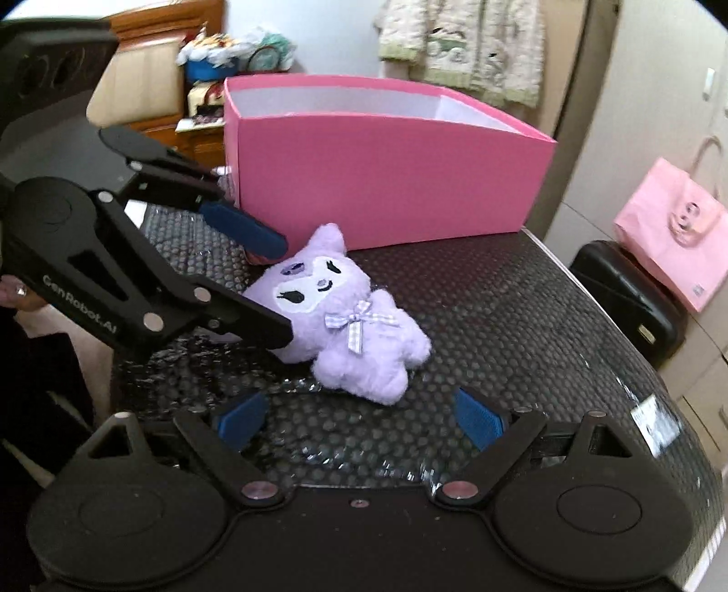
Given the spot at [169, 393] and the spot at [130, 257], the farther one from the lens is the spot at [169, 393].
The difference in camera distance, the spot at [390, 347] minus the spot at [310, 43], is -96 centimeters.
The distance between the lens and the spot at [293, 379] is 18 centimeters.
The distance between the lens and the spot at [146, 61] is 83 centimeters.
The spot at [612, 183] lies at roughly 73 centimeters from the camera.
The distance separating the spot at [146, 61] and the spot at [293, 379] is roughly 144 centimeters.
